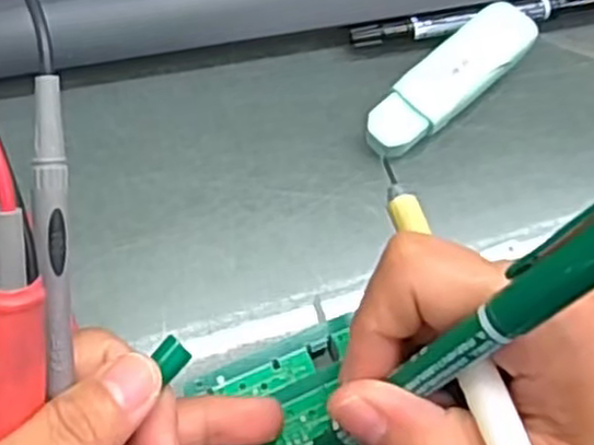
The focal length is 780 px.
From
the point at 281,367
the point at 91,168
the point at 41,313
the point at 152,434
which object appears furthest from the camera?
the point at 91,168

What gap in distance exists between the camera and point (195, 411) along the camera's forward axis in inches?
9.51

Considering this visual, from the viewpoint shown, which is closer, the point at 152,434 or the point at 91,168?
the point at 152,434

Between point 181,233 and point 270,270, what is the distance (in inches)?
1.43

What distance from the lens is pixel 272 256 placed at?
0.297 metres

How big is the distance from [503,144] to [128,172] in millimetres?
155

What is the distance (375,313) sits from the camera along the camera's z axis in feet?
0.692

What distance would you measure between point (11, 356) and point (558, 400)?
0.438 feet

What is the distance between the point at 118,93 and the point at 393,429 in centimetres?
17.7

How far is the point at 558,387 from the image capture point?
0.669 feet

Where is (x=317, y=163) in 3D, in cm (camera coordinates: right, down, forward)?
(0.8, -2.4, 31.6)

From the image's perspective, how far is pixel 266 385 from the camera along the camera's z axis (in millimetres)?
263

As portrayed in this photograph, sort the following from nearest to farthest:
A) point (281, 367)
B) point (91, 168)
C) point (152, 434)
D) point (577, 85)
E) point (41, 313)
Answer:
point (41, 313) → point (152, 434) → point (281, 367) → point (91, 168) → point (577, 85)

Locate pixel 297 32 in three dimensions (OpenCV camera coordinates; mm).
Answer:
(0, -83, 334)

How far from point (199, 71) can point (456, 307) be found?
170 millimetres

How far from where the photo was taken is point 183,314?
0.928 feet

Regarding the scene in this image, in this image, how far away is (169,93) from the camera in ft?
1.048

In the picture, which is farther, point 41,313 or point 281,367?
point 281,367

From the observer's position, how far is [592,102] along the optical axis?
0.351 meters

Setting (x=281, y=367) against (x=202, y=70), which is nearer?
(x=281, y=367)

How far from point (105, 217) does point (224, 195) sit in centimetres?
4.7

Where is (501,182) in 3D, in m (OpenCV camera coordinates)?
(0.081, -0.017, 0.326)

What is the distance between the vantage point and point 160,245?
0.962 ft
